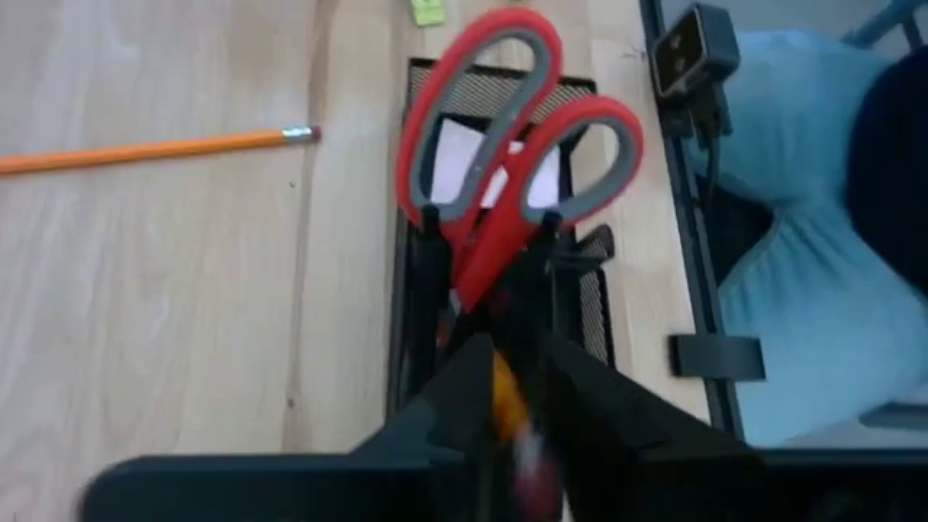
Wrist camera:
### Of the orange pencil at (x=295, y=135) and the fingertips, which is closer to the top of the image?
The orange pencil at (x=295, y=135).

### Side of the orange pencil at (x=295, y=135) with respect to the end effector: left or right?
Left.

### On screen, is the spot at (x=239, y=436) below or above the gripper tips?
Below.

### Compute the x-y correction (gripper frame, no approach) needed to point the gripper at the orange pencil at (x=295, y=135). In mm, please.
110 millimeters left, 34 millimeters up.

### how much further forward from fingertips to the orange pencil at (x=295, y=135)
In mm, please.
180 millimeters.

